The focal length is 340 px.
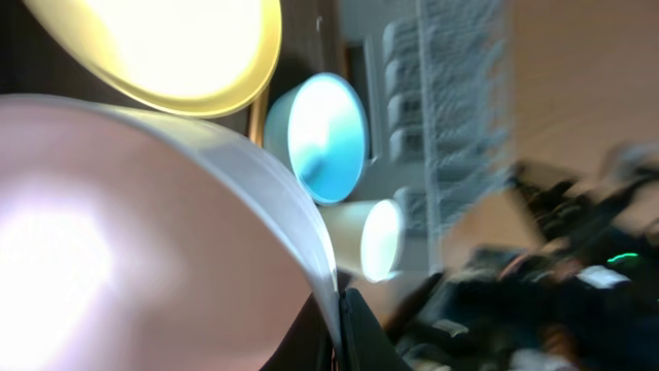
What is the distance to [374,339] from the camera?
6.5 cm

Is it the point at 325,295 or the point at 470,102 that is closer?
the point at 325,295

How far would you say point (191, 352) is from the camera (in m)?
0.136

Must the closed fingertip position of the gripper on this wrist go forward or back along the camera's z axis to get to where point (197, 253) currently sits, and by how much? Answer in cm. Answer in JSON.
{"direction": "forward", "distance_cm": 4.0}

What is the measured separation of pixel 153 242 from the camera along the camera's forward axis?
133 millimetres

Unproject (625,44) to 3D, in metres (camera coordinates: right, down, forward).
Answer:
(0.641, -0.309, 0.724)

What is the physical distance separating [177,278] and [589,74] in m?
0.966

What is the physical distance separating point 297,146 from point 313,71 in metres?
0.089

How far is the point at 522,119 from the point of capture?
0.877m

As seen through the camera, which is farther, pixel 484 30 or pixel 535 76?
pixel 535 76

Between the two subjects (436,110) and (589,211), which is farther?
(436,110)

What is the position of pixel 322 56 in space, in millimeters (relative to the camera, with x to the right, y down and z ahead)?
(-11, -147, 379)

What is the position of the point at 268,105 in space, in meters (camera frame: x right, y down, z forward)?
(-0.060, -0.076, 0.316)

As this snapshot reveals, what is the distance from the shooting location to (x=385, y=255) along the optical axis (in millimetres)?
329

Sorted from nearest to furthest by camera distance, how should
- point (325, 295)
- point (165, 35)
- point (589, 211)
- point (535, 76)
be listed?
point (325, 295) → point (165, 35) → point (589, 211) → point (535, 76)

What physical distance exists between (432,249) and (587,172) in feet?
2.203

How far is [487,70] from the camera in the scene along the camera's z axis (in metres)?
0.746

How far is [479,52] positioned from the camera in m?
0.718

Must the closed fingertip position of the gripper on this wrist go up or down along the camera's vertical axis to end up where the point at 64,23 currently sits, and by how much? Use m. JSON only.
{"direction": "up", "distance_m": 0.125}

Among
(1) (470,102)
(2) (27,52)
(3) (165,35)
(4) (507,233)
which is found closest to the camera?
(2) (27,52)

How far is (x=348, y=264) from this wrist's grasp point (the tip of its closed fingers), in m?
0.226

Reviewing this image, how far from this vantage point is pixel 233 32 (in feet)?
0.909

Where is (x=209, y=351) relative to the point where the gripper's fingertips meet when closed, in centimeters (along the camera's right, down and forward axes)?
(-4.9, 3.4, 4.1)

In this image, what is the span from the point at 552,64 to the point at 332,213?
787mm

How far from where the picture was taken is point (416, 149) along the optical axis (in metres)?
0.392

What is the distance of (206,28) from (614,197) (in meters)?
0.419

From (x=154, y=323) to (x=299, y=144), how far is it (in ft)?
0.778
